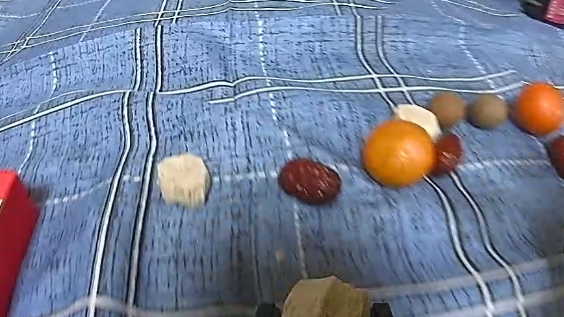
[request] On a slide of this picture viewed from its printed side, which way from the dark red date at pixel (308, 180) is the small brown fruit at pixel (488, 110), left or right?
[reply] right
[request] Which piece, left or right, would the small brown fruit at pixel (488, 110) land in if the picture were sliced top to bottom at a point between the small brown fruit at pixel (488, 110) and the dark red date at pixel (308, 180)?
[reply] right
